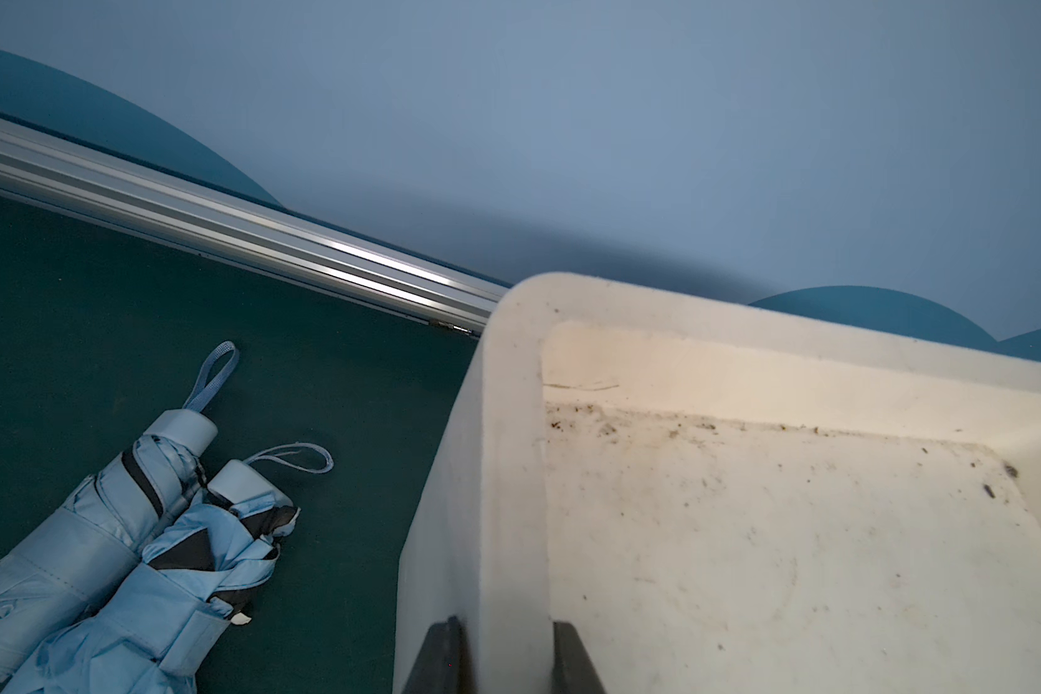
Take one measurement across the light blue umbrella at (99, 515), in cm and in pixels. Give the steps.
Physical size ≈ 5.6 cm
Endpoints: (75, 490), (139, 556)
Apparent size = √((139 − 75)² + (556 − 490)²) = 92 px
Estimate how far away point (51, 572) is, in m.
0.227
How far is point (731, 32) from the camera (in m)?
0.226
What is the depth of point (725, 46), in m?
0.232
